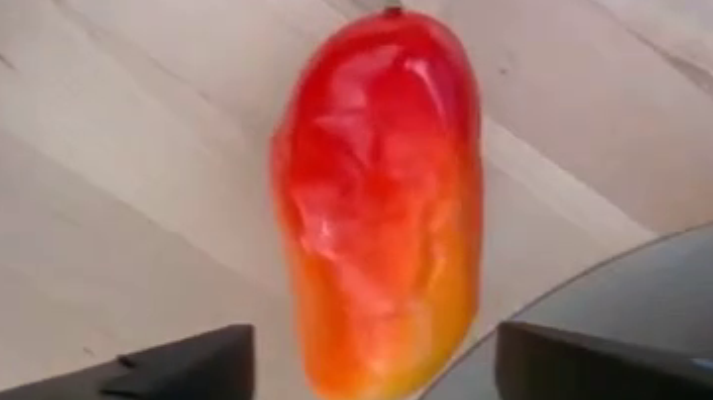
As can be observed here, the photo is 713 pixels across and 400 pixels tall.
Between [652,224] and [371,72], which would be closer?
[371,72]

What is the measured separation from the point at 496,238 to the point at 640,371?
0.517 feet

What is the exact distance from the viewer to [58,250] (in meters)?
0.23

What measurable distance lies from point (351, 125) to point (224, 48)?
6.7cm

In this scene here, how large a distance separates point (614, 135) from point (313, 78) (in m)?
0.11

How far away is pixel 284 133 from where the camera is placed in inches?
7.19

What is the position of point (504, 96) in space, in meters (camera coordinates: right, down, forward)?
(0.049, -0.034, 0.221)

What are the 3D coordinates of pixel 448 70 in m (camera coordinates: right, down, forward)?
(0.024, -0.035, 0.178)

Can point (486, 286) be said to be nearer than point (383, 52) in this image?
No

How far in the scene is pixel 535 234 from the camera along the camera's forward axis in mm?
232

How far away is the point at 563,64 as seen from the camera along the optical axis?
0.22 metres

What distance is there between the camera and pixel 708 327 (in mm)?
242

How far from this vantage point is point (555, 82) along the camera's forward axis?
0.22 metres

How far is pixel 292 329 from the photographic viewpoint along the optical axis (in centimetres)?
23.7

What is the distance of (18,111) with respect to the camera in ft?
0.71

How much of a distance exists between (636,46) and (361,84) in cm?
10.3
